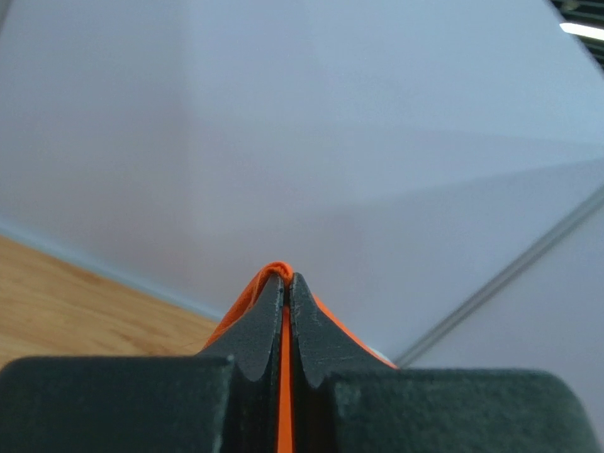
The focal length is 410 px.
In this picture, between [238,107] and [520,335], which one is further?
[520,335]

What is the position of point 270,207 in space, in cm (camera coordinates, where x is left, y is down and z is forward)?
(6.6, -3.9, 85.6)

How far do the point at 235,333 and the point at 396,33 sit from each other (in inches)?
28.53

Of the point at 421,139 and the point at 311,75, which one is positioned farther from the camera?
the point at 421,139

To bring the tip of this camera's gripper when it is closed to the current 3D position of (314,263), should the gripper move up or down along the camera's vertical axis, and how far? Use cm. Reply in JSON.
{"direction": "down", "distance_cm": 6.6}

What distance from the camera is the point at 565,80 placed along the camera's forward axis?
0.796 meters

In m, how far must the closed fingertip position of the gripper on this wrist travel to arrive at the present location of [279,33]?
0.622

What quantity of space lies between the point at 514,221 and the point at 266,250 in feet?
1.942

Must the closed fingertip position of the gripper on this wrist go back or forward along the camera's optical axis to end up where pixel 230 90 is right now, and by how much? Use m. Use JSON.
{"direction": "forward", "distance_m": 0.560}

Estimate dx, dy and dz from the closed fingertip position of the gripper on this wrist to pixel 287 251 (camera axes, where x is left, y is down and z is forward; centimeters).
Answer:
(2.8, 3.8, 78.0)

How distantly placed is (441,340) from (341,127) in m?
0.700

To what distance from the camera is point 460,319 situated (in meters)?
1.116

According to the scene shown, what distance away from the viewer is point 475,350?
1085 millimetres

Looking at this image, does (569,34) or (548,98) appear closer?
(569,34)

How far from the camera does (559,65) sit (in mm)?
777

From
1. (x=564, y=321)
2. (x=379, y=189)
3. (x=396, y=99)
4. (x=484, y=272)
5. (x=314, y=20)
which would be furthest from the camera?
(x=484, y=272)

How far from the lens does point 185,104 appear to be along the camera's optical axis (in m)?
0.711

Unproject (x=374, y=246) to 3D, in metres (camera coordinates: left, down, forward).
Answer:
(-0.168, 0.046, 0.959)

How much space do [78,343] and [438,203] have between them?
0.776 m

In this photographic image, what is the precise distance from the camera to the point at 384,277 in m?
1.019

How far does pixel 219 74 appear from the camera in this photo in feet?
2.267

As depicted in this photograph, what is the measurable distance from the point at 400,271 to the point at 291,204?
0.346m

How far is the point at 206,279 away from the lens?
93.9 centimetres

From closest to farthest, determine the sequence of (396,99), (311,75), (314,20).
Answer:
(314,20), (311,75), (396,99)

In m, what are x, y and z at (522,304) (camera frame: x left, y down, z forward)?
(-0.550, 0.196, 1.029)

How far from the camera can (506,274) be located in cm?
106.0

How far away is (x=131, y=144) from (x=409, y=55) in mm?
524
